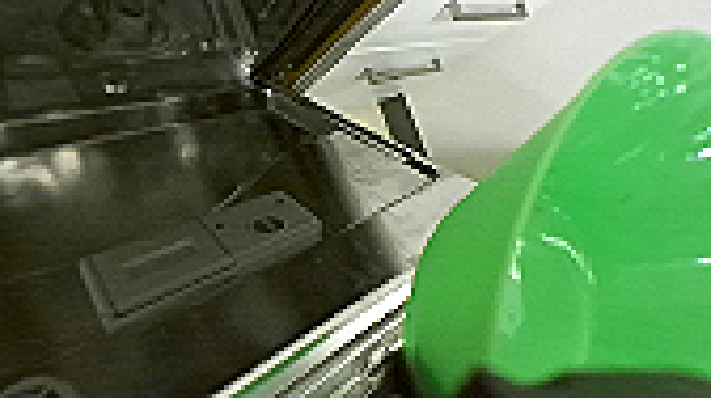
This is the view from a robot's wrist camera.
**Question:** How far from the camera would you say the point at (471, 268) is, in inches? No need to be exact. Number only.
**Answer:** 4

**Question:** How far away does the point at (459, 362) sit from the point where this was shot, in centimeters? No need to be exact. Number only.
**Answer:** 9

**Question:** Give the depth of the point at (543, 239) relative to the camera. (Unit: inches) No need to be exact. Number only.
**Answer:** 7

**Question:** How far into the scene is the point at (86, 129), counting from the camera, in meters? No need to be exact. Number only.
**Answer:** 0.57

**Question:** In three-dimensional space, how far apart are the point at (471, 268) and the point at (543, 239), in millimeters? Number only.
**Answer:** 88

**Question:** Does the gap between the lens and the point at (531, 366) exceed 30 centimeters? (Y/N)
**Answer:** N

